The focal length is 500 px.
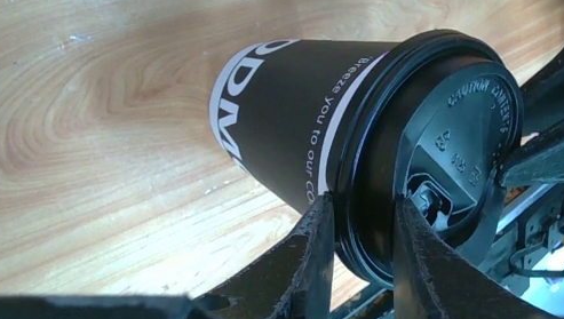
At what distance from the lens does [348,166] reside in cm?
13.8

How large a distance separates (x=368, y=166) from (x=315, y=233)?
0.037m

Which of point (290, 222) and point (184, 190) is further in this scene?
point (290, 222)

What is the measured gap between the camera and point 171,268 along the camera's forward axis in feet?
0.800

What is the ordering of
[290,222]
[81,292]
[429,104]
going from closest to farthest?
[429,104] < [81,292] < [290,222]

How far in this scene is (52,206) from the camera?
0.206 meters

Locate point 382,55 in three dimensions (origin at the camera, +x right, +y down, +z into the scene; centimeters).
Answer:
(3.1, -3.2, 15.0)

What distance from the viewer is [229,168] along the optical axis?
246 millimetres

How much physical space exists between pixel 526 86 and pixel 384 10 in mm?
116

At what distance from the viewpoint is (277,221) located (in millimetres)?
273

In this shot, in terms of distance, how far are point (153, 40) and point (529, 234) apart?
1.299 ft

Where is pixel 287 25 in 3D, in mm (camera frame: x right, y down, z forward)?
(4, -65, 240)

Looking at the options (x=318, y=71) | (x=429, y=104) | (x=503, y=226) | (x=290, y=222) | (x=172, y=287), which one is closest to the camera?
(x=429, y=104)

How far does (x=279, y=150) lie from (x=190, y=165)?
0.248 feet

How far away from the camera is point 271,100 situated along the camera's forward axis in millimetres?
181

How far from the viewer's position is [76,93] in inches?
7.81

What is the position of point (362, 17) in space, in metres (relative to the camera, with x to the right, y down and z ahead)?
(0.044, -0.077, 0.265)

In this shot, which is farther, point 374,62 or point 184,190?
point 184,190

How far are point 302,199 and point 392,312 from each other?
23.8 cm

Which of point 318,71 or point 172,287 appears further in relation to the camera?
point 172,287

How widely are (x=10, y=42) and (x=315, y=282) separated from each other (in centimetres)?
15.0

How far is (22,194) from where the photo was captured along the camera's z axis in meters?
0.199

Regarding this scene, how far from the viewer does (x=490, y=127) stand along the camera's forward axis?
159 millimetres
